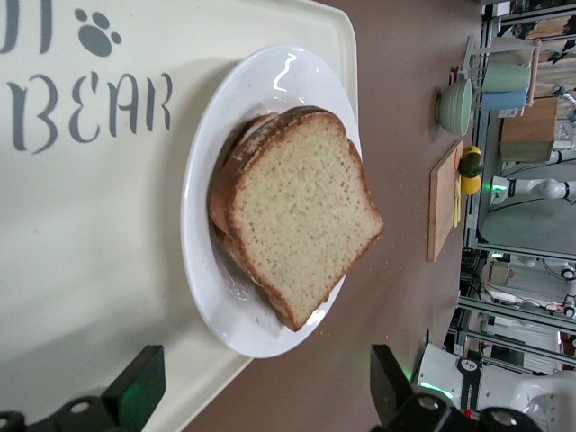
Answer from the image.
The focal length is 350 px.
How far is the plate seen at column 236, row 310 from my fingertips, in millimetres? 67 millimetres.
Can you confirm the tray seen at column 91, row 234 lies to the right of the end effector? (yes/no) No.
To aim straight at the tray seen at column 91, row 234, how far up or down in the tool frame should the gripper travel, in millimetres? Up by 55 millimetres.
